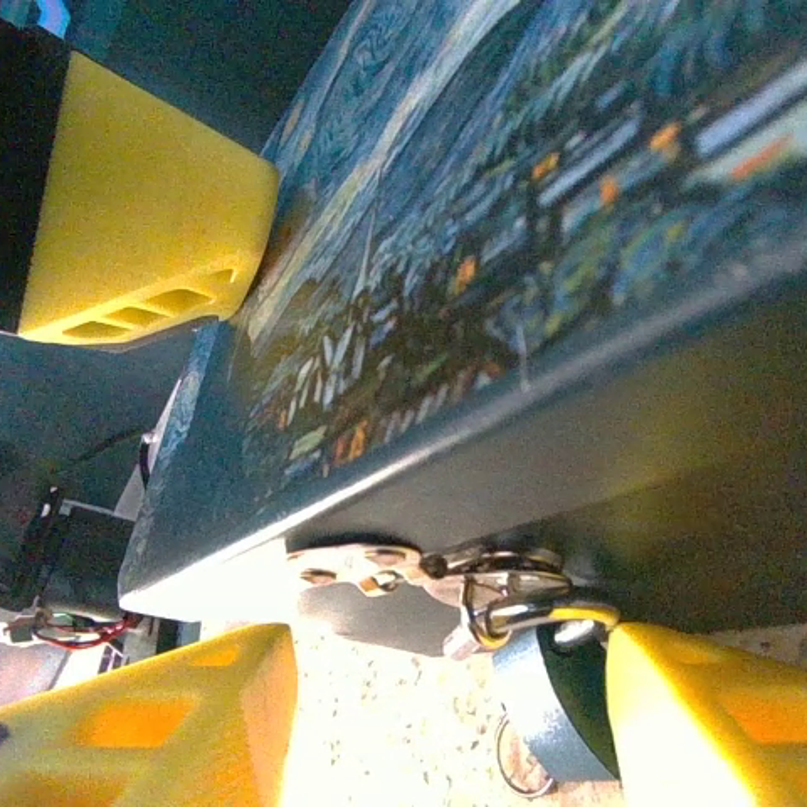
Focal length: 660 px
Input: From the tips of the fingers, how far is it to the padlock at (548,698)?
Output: 21 mm
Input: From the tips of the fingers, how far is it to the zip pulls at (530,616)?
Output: 16 mm
